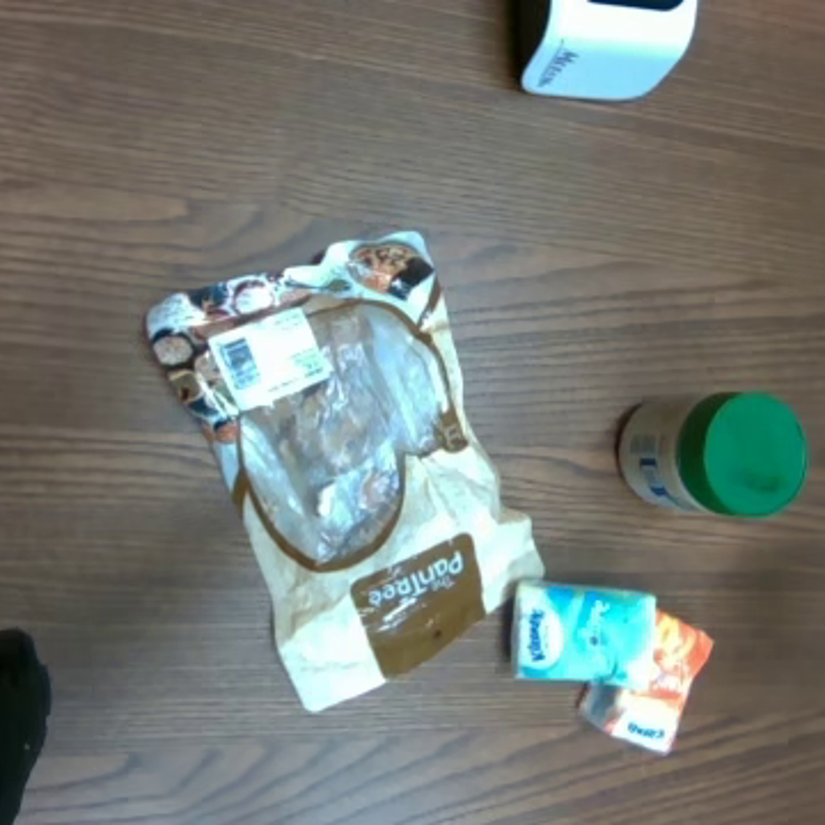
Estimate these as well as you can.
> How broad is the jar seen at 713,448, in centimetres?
6.0 cm, roughly.
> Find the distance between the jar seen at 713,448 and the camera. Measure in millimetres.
Close to 374 mm.
